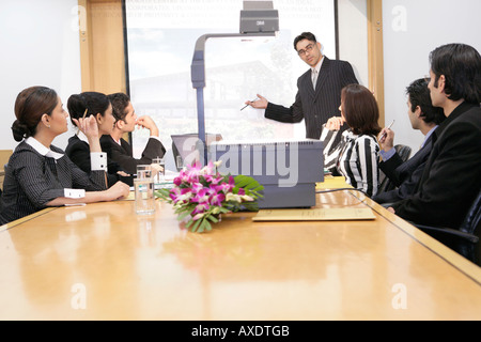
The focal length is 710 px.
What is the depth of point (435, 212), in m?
2.328
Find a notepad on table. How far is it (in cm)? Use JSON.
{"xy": [315, 215], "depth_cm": 210.6}
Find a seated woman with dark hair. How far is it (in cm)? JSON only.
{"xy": [354, 140], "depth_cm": 313.6}
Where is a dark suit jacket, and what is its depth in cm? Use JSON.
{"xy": [315, 98], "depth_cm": 435.4}
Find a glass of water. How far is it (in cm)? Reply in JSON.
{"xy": [144, 190], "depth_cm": 232.8}
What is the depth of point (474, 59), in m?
2.462
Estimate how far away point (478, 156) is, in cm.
226.3
